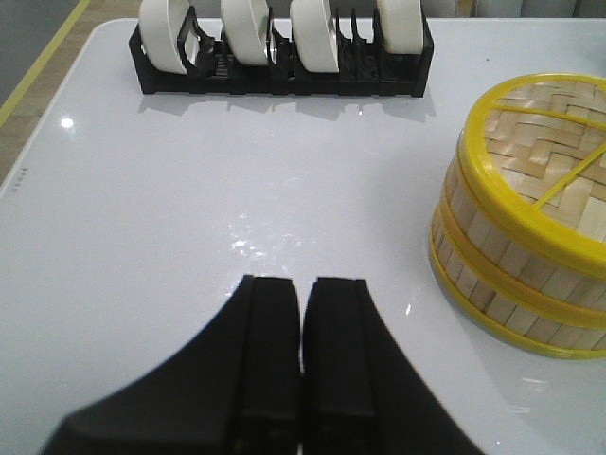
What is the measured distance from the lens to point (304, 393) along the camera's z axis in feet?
0.281

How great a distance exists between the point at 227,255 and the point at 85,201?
0.610 ft

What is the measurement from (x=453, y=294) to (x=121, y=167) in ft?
1.340

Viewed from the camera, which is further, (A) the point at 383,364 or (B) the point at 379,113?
(B) the point at 379,113

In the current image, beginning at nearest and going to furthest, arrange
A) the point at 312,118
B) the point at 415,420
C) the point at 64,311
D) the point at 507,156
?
the point at 415,420 → the point at 507,156 → the point at 64,311 → the point at 312,118

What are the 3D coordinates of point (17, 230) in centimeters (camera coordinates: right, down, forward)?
(-30.9, 2.6, 50.5)

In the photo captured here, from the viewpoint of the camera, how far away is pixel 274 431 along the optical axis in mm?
73

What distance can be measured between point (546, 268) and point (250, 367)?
0.319 metres

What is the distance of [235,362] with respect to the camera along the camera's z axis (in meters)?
0.081

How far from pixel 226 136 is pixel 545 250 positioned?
0.409 meters

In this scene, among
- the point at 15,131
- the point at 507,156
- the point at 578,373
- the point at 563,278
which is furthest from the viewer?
the point at 15,131

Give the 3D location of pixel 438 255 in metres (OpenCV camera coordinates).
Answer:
(0.133, 0.048, 0.456)

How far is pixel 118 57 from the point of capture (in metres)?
0.733

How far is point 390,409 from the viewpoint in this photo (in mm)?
74

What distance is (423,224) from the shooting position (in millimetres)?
511

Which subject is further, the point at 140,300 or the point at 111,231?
the point at 111,231

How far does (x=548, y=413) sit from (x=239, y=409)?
394 millimetres

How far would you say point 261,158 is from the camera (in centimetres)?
58.2

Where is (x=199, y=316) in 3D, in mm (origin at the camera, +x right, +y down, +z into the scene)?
(-98, 103, 437)

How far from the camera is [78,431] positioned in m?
0.064

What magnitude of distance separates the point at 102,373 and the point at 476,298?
0.333 m

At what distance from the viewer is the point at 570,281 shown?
0.336m

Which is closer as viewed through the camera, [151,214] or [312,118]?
[151,214]
